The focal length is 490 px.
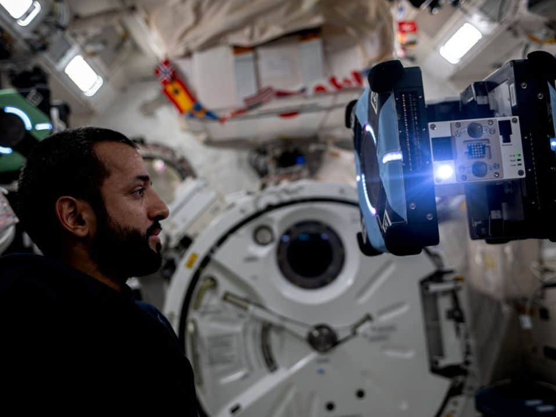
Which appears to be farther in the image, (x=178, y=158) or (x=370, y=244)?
(x=178, y=158)

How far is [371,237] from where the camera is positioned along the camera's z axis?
195cm

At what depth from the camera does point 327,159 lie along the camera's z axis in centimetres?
464

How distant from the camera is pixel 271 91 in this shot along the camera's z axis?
346 centimetres

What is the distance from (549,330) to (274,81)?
2.75m

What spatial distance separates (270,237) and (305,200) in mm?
324

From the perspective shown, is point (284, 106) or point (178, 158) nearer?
point (284, 106)

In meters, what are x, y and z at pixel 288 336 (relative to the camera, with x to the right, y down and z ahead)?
(0.06, 0.80, 3.08)

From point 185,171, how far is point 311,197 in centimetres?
170

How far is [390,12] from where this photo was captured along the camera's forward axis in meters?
3.35

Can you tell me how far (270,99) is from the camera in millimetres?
3493

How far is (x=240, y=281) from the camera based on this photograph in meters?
3.11

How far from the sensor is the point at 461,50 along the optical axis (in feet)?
13.0

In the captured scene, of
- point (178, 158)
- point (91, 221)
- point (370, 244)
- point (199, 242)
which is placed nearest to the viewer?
point (91, 221)

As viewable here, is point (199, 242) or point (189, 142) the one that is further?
point (189, 142)

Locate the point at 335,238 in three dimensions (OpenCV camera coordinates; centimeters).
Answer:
(37, 20, 318)

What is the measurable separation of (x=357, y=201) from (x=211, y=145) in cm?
189

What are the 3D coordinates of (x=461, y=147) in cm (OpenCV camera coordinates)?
(60, -20, 161)

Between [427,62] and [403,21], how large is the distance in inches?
19.6

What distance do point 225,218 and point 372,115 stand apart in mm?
1556

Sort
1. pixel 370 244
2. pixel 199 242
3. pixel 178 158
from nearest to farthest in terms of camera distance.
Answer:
pixel 370 244 → pixel 199 242 → pixel 178 158

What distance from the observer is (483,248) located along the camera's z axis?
4208 mm

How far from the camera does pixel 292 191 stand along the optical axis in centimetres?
311
